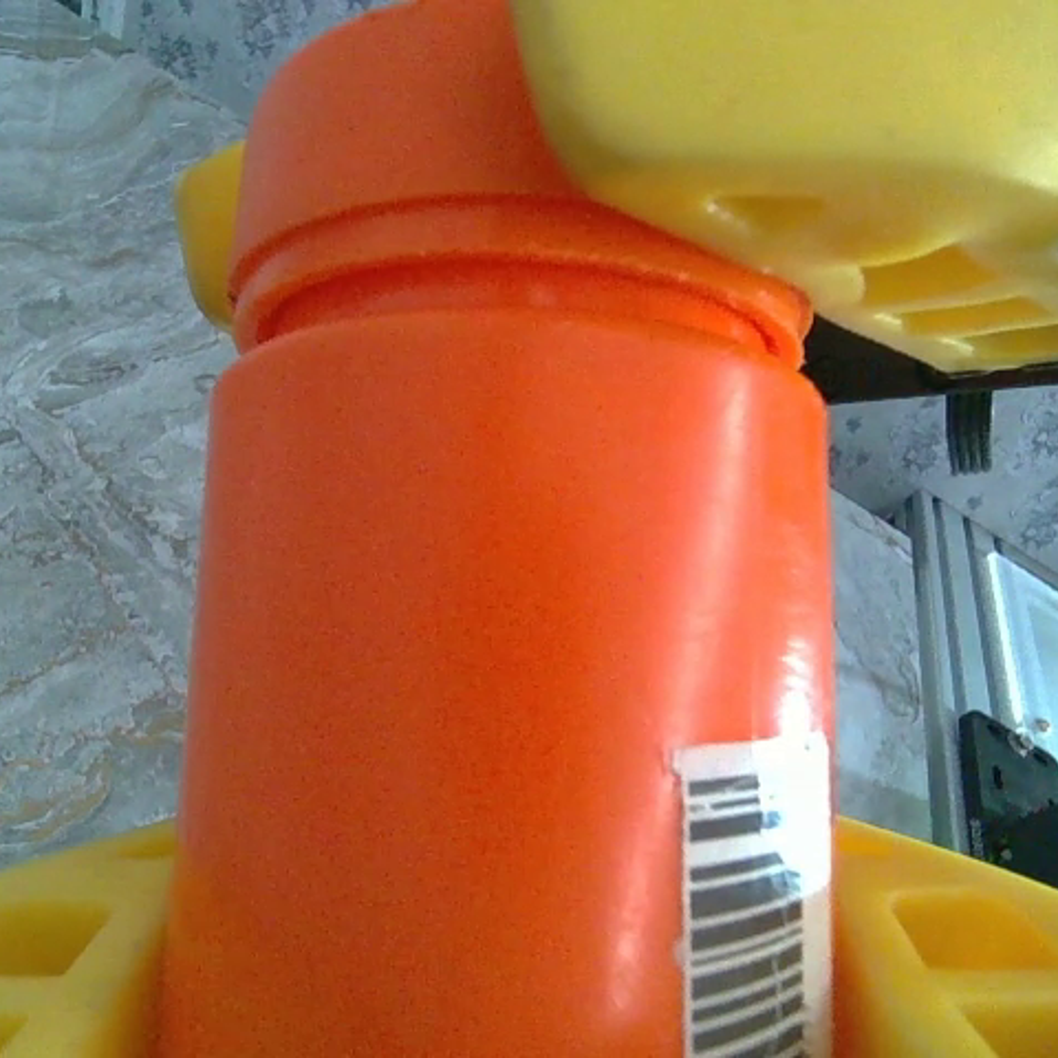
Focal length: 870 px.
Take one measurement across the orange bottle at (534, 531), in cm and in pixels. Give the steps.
Real size ≈ 4.5 cm
Edge pixels: (206, 527), (828, 536)
Apparent size = √((828 − 206)² + (536 − 527)²) = 622 px
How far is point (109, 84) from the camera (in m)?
0.533
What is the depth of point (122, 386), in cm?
39.6
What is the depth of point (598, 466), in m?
0.052
